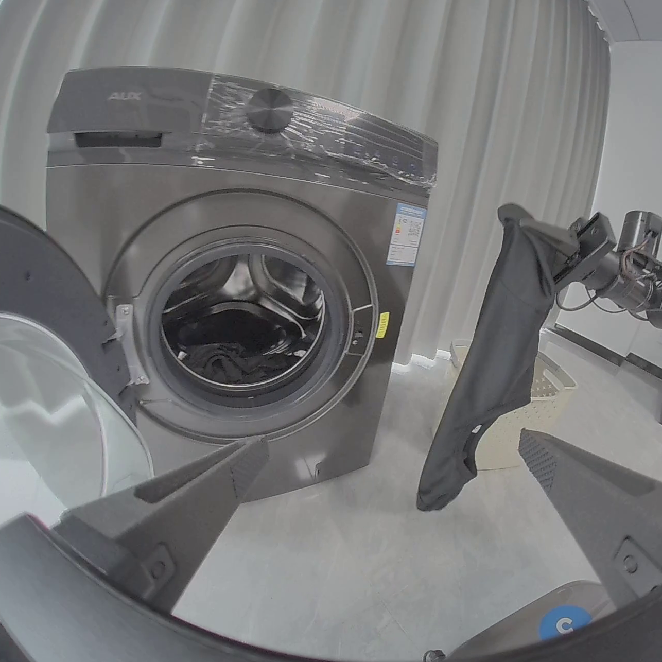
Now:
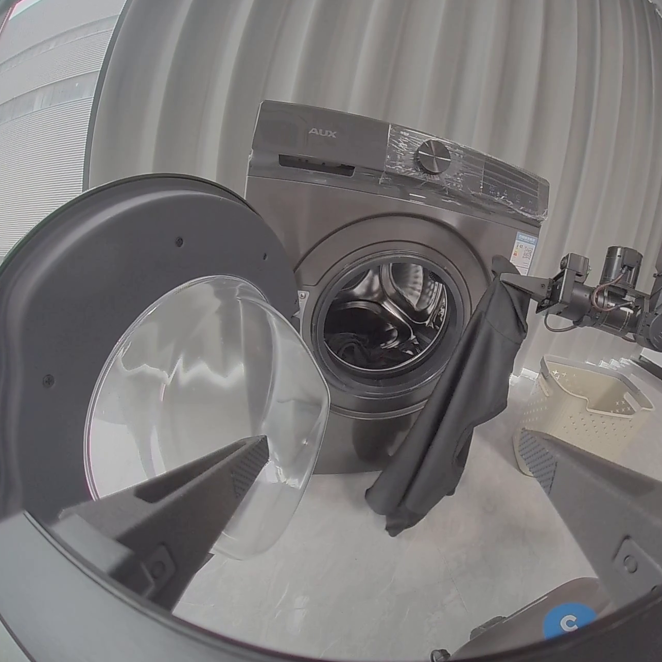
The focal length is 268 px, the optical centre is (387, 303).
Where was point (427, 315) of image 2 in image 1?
[316, 309]
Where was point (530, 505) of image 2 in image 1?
[459, 502]
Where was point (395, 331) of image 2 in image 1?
[283, 331]
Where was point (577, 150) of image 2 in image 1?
[482, 120]
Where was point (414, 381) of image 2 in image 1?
[293, 395]
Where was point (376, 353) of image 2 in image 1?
[254, 363]
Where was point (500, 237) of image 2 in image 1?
[376, 211]
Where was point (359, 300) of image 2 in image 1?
[229, 301]
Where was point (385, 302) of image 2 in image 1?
[263, 300]
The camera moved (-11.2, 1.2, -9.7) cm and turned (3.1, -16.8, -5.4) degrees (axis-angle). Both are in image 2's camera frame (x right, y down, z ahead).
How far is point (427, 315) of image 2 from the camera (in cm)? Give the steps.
Same point in image 1: (316, 309)
Lens distortion: small
Corrected for the turn = (316, 309) rotated by (-3.1, 16.8, 5.4) degrees = (395, 320)
Shift in x = 395 - 427 = -32 px
Pixels from centre = 395 - 387 = 8 px
Depth = (focal length · move right - pixels from centre · move ahead) / shift = (268 · (-11.2) - 8 · (-9.7)) / (-32) = (-3001.6 - (-77.6)) / (-32) = -2924 / (-32) = 91.4 cm
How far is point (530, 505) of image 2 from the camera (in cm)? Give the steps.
Same point in image 1: (459, 502)
Lens distortion: too large to triangulate
Estimated depth ≈ 61.9 cm
